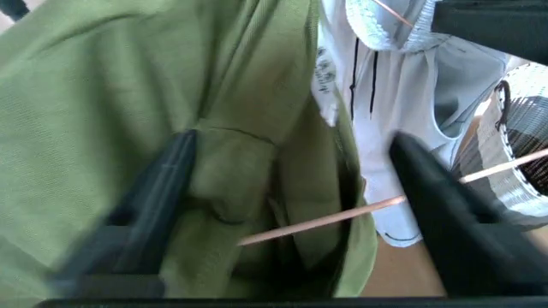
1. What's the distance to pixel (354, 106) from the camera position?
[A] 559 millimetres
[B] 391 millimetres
[A]
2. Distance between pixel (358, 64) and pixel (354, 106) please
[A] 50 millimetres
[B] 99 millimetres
[B]
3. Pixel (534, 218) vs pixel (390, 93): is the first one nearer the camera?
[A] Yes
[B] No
[B]
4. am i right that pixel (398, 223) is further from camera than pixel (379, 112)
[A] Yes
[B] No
[A]
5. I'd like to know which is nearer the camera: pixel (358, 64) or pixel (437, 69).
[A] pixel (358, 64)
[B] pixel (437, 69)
[B]
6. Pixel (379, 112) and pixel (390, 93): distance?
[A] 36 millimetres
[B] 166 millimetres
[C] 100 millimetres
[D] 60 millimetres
[D]
